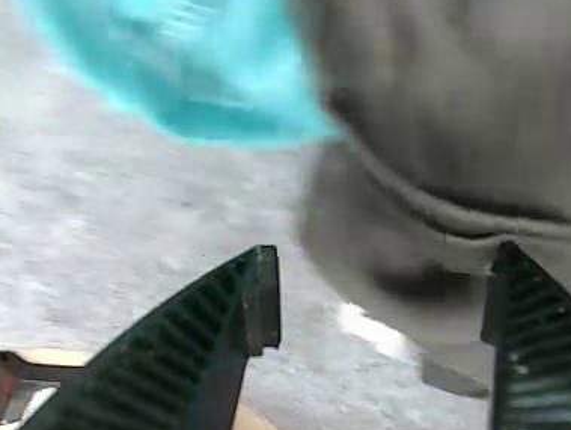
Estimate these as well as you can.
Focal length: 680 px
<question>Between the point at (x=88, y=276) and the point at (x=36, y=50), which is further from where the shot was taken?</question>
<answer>Looks like the point at (x=88, y=276).</answer>
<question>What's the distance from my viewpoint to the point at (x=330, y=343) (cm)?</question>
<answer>It's about 22.1 centimetres away.</answer>
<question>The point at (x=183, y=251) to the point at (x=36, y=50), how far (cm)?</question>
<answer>Around 6.9 centimetres, point to point.</answer>
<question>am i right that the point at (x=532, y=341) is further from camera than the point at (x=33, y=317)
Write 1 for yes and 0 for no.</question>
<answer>0</answer>
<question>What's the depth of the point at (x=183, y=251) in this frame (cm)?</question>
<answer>Looks like 19.6 centimetres.</answer>
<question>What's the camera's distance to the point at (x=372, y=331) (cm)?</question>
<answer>Around 21.4 centimetres.</answer>
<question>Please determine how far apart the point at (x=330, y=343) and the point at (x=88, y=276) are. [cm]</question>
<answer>It comes to 7.7 centimetres.</answer>
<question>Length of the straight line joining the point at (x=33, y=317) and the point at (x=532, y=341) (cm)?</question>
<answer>Just about 17.1 centimetres.</answer>
